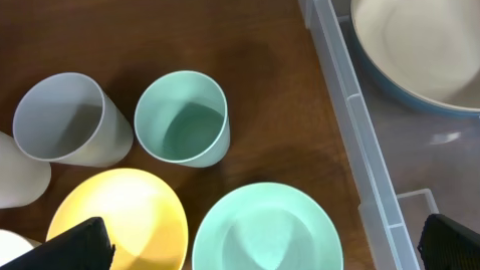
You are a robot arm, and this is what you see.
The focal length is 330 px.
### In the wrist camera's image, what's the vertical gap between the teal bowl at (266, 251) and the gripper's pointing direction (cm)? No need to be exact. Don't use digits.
seventeen centimetres down

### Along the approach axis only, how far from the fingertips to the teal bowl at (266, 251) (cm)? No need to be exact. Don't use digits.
fifteen centimetres

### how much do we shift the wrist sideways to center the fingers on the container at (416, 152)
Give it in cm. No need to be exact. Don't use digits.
fifteen centimetres to the right

